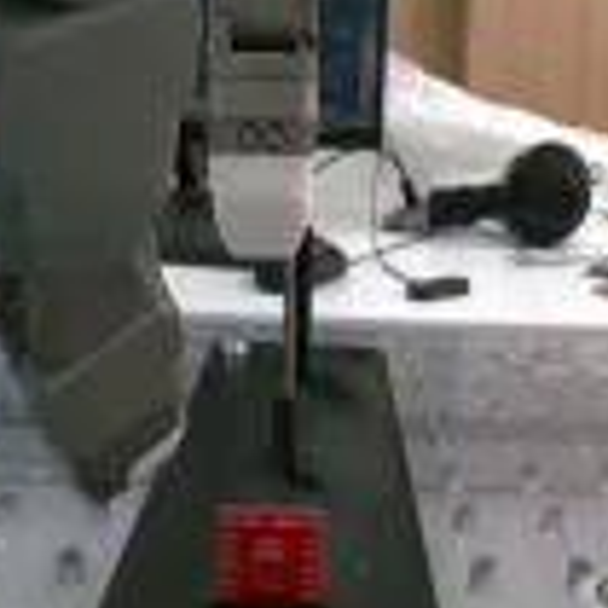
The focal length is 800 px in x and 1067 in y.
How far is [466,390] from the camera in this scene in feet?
1.004

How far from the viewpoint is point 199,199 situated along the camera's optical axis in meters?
1.038

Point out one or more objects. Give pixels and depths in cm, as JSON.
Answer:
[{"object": "small red pcb board", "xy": [269, 552], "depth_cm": 15.5}]

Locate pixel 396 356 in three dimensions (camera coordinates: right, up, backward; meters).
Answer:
(0.040, -0.016, -0.338)

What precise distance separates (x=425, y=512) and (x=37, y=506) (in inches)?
4.13

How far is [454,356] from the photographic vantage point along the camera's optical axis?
13.43 inches

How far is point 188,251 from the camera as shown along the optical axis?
0.813 m

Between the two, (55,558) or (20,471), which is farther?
(20,471)

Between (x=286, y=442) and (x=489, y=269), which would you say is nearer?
(x=286, y=442)

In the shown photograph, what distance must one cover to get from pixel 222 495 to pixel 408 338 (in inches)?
6.51

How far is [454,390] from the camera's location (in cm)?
30.6

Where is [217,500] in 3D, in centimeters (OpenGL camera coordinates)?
(-2.2, -3.7, -21.0)

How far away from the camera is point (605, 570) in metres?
0.197

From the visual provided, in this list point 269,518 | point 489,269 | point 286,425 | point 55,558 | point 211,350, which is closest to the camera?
point 269,518

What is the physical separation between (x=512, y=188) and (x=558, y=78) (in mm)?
1672

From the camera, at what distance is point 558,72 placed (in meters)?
2.447

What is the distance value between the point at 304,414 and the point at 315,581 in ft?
0.348

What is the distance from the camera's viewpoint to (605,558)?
0.662 ft
